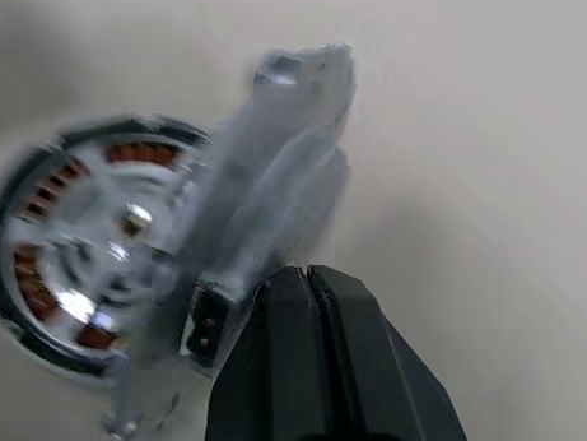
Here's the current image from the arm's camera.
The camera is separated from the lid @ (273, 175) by 0.096 m.
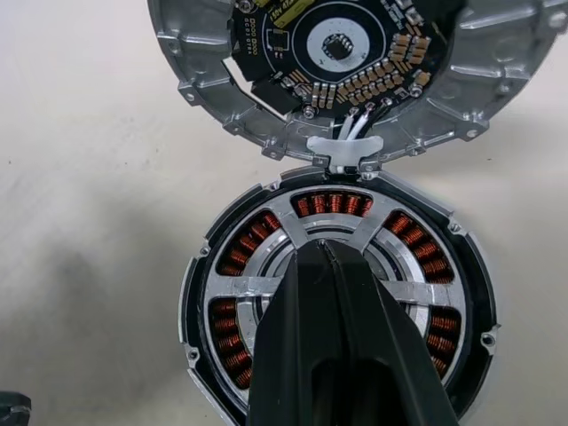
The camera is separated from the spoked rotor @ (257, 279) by 0.117 m.
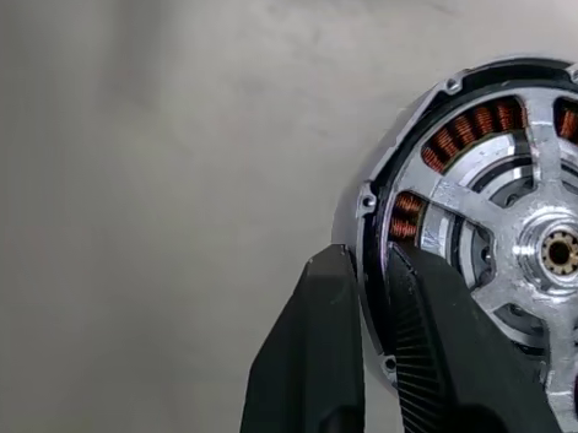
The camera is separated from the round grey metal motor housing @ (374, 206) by 0.102 m.
